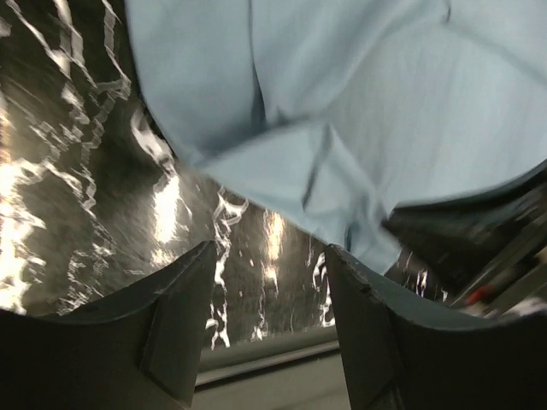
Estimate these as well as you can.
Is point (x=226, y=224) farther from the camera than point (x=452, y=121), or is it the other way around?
point (x=452, y=121)
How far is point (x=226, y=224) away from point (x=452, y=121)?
28.4 cm
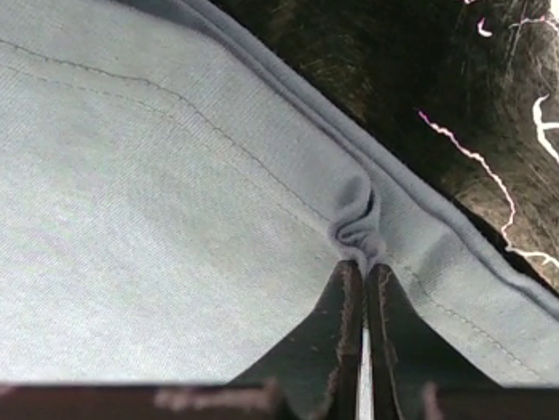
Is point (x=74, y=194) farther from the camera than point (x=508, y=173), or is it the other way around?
point (x=74, y=194)
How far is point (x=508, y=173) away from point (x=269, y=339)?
8.3 cm
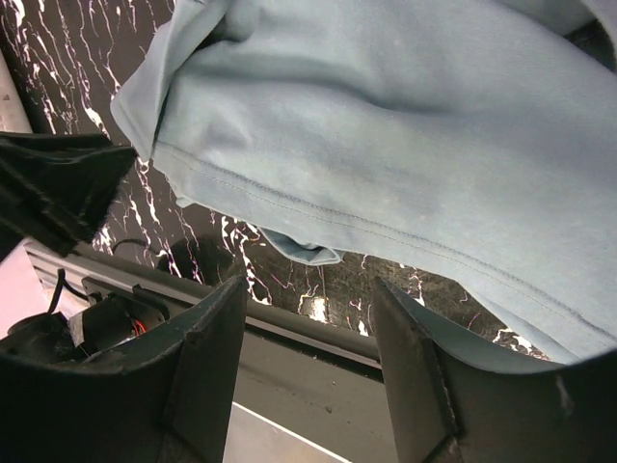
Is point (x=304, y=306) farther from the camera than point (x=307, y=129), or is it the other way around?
point (x=304, y=306)
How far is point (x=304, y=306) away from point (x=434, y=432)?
25.3 cm
